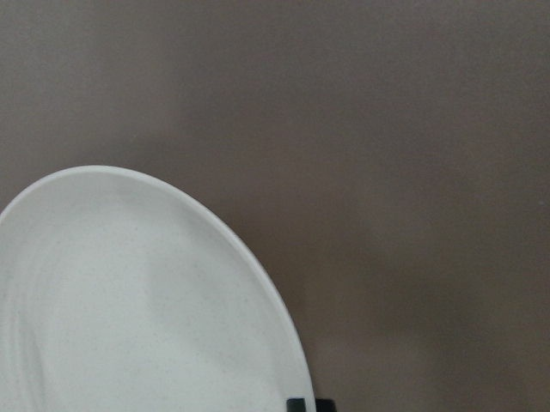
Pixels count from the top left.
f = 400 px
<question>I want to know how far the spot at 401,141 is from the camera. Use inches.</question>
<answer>7.1</answer>
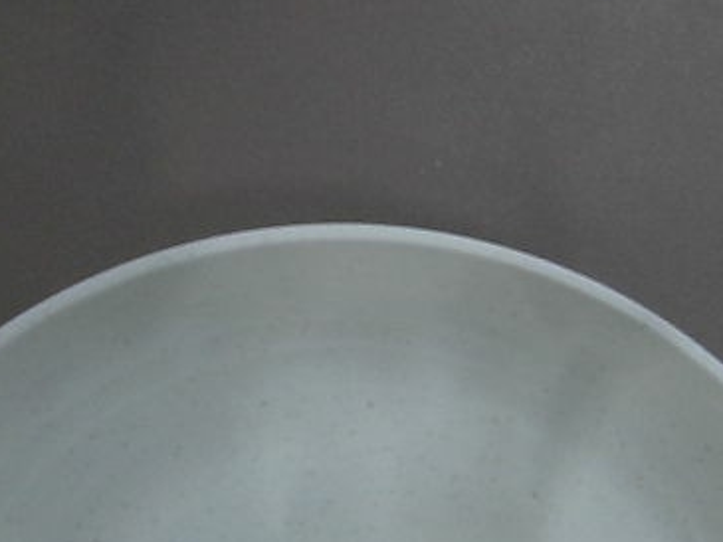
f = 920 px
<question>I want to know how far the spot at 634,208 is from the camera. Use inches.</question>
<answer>7.8</answer>
